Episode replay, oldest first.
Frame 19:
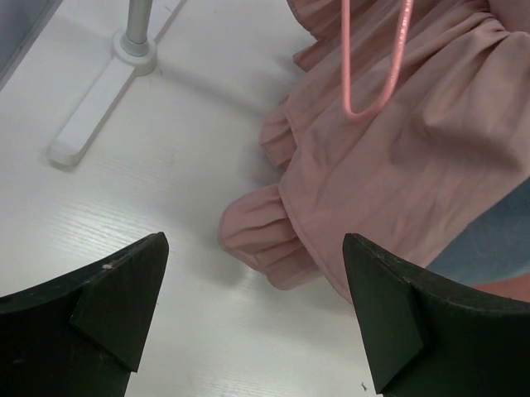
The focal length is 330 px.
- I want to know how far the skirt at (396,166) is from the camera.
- 24.2cm
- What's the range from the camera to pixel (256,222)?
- 31.0cm
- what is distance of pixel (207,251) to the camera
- 41.8cm
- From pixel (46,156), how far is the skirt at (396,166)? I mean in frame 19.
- 38.0cm
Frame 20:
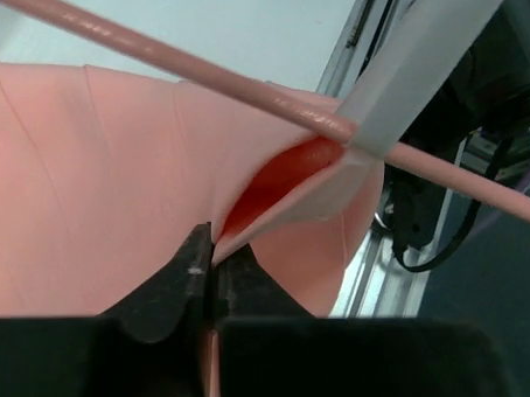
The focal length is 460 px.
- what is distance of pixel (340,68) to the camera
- 34.8cm
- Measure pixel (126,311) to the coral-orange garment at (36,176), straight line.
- 21.5cm
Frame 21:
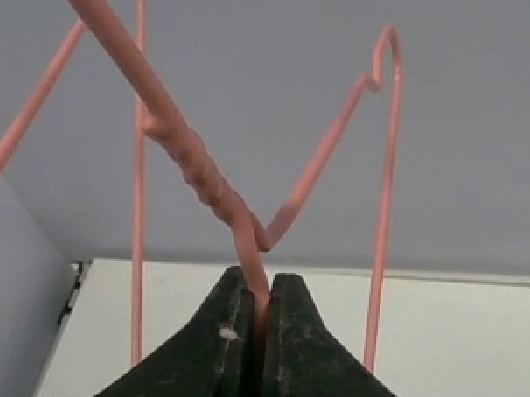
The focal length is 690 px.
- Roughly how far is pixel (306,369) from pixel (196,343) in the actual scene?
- 1.9cm
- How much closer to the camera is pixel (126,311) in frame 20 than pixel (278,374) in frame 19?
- 33.6cm
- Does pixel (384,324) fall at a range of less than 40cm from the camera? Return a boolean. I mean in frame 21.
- False
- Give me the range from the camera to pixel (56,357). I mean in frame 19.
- 7.2cm
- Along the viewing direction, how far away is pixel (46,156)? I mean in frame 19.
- 37.4cm
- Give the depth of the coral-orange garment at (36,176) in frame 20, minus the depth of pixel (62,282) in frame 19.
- 17.2cm
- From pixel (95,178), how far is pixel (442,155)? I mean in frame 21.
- 30.4cm
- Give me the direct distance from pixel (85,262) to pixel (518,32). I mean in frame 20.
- 25.4cm
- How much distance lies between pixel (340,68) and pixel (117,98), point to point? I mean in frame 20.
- 16.7cm
